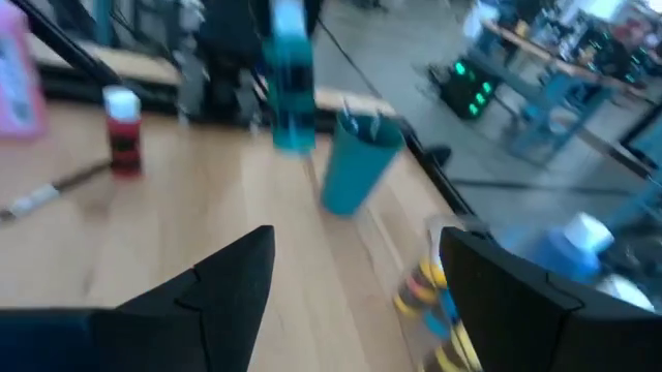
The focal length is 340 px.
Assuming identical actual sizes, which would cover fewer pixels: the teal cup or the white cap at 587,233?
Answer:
the teal cup
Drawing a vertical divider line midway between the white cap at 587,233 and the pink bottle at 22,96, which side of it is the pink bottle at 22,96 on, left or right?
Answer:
left
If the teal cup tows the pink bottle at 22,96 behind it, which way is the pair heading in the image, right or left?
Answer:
right
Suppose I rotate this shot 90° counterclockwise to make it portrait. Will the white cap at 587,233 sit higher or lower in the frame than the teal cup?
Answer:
higher
